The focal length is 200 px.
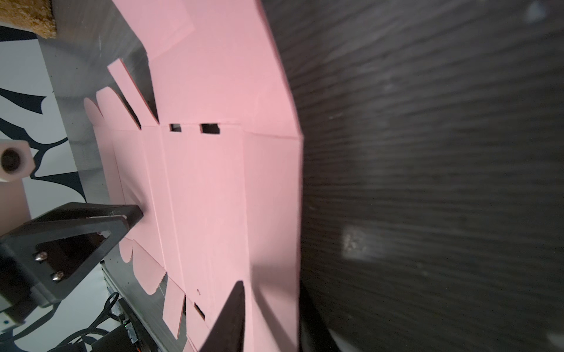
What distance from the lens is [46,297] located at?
0.17 meters

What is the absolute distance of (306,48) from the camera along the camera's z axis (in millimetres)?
67

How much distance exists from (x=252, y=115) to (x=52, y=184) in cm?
72.2

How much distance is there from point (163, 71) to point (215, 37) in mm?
52

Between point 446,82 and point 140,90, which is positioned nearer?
point 446,82

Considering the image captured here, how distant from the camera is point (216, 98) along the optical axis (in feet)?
0.27

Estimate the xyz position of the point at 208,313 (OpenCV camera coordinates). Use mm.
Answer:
(-45, 94, 146)

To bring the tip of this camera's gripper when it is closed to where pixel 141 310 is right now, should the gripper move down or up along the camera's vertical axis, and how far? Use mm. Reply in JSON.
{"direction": "down", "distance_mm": 173}

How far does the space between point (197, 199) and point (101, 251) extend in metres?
0.14

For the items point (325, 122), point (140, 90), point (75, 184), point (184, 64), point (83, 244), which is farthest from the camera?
point (75, 184)

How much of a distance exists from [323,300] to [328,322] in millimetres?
10

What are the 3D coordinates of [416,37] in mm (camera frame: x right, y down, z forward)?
(38, -34, 51)

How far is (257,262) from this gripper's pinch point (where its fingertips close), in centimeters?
1.2

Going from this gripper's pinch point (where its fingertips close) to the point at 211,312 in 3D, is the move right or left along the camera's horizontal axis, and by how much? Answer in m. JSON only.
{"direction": "left", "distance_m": 0.040}

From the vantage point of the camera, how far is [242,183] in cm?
8.9

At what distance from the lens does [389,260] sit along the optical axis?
0.218 feet

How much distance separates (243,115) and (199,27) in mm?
37

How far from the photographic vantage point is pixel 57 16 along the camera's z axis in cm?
28.8

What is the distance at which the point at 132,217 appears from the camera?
203 millimetres

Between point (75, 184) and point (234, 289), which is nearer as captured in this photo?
point (234, 289)

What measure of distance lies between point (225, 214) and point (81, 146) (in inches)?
17.76

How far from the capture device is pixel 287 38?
6.9 centimetres

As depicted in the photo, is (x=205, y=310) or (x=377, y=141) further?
(x=205, y=310)

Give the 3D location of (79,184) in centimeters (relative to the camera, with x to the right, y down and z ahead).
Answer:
(-53.6, 1.7, 55.8)

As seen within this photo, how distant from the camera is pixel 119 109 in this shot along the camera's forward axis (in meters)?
0.18

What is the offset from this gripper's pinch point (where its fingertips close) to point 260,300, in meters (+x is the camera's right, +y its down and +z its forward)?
(-0.003, 0.006, 0.002)

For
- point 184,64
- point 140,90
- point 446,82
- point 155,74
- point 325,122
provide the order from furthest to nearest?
point 140,90, point 155,74, point 184,64, point 325,122, point 446,82
